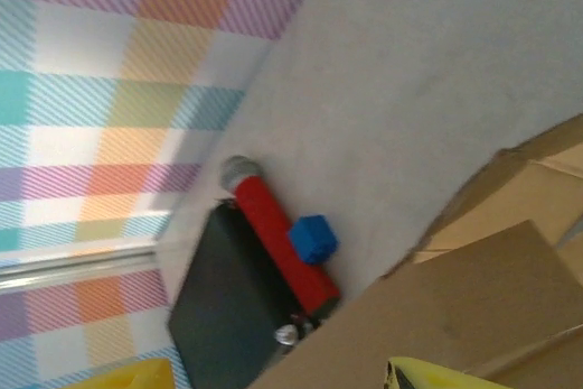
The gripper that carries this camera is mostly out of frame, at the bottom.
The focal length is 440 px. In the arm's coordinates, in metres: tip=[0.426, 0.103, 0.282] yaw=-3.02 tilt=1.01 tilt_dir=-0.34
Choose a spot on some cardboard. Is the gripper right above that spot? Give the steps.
Cardboard: at (501, 294)
Where the gripper would land: (526, 299)
Error right in the picture ≈ -0.008 m
Error up in the picture ≈ 0.000 m
Picture right, in the arm's axes = (cos(yaw), sin(yaw)) = (cos(-3.02), sin(-3.02)) = (-0.993, -0.121)
Picture up, in the arm's axes = (-sin(yaw), cos(yaw)) = (0.121, -0.993)
Move = error right × picture right + error up × picture up = -0.008 × (-0.993, -0.121) + 0.000 × (0.121, -0.993) = (0.008, 0.001) m
Goal = tip + move = (0.426, 0.103) + (0.008, 0.001) = (0.434, 0.104) m
Distance to move = √(0.008² + 0.001²) = 0.008 m
Lined up (within 0.02 m)? 0.008 < 0.02, so yes
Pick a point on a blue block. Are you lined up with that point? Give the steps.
Blue block: at (312, 238)
Where the gripper would land: (526, 299)
Error right in the picture ≈ -0.273 m
Error up in the picture ≈ -0.016 m (measured parallel to the ground, though from here the point appears above the landing spot)
Picture right, in the arm's axes = (cos(yaw), sin(yaw)) = (cos(-3.02), sin(-3.02)) = (-0.993, -0.121)
Picture up, in the arm's axes = (-sin(yaw), cos(yaw)) = (0.121, -0.993)
Move = error right × picture right + error up × picture up = -0.273 × (-0.993, -0.121) + (-0.016) × (0.121, -0.993) = (0.269, 0.049) m
Goal = tip + move = (0.426, 0.103) + (0.269, 0.049) = (0.695, 0.152) m
Distance to move = √(0.269² + 0.049²) = 0.273 m
Lined up (within 0.02 m)? 0.273 ≥ 0.02, so no
